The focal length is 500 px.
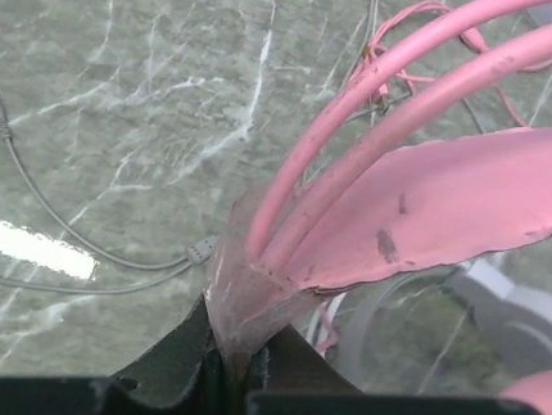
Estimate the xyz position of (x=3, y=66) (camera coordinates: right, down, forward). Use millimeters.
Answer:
(-191, -99, 352)

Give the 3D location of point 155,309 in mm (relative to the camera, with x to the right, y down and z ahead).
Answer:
(-85, 72, 351)

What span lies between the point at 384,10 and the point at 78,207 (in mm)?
332

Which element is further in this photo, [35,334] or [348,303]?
[348,303]

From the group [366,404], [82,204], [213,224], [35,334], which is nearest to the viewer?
[366,404]

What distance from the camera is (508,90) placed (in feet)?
1.708

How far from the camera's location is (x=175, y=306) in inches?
14.03

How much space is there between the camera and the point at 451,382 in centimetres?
42.2

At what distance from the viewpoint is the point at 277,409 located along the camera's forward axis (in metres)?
0.033

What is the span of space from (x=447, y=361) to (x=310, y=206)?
383 millimetres

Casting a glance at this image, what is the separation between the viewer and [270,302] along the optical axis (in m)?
0.095

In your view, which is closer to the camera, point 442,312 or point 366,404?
point 366,404

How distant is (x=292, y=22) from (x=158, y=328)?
280 millimetres

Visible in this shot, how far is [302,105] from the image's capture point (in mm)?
430

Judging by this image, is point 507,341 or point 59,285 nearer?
point 59,285

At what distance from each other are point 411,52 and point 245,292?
0.057 metres

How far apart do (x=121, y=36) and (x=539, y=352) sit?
40.6 cm

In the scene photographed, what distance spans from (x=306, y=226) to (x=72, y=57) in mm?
336

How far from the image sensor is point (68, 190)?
1.143 feet

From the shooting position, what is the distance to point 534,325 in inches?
14.80

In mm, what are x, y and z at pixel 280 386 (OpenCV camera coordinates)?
(1, 28, 76)

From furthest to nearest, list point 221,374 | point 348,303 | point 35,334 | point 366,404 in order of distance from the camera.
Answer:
1. point 348,303
2. point 35,334
3. point 221,374
4. point 366,404

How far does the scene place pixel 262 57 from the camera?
16.80 inches
